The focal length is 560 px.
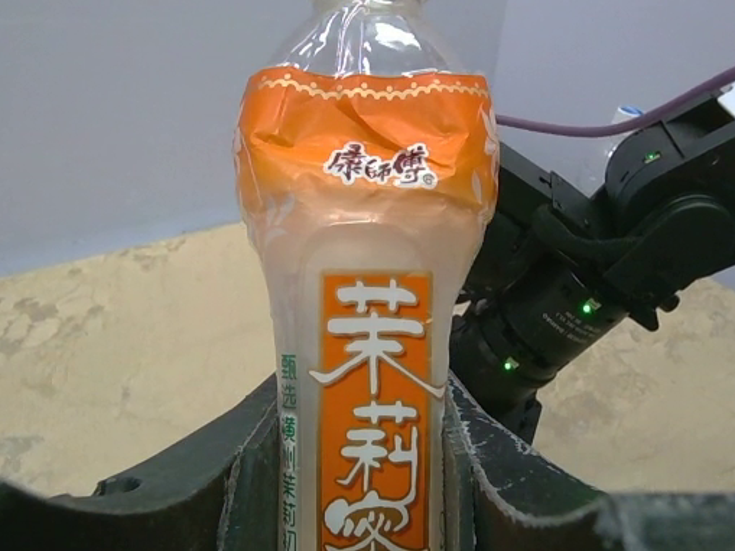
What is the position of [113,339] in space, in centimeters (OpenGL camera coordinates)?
(-23.4, -6.0, -52.9)

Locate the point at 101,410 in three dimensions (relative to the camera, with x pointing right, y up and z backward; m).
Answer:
(-0.212, -0.108, -0.457)

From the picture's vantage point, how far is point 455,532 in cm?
8.6

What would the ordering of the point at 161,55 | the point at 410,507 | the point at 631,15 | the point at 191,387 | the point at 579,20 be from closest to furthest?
1. the point at 410,507
2. the point at 191,387
3. the point at 161,55
4. the point at 631,15
5. the point at 579,20

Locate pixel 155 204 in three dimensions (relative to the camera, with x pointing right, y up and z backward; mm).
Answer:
(-257, 86, -698)

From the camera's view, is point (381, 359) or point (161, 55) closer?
point (381, 359)

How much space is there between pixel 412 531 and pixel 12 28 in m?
0.624

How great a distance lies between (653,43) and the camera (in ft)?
2.318

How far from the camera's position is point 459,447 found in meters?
0.091

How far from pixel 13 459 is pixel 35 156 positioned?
330mm

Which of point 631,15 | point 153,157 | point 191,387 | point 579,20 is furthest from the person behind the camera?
point 579,20

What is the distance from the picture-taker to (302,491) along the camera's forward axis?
3.81 inches

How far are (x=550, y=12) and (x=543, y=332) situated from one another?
704mm

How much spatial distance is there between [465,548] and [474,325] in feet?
0.806

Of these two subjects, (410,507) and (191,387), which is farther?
(191,387)

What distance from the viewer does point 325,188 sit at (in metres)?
0.101

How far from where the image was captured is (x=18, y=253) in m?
0.627

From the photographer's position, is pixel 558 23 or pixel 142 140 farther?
pixel 558 23

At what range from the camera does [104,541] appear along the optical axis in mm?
45

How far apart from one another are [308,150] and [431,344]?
0.042 m

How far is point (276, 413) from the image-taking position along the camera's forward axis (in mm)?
108

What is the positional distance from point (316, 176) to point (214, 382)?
1.387 feet

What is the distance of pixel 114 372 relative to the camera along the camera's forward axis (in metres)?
0.493
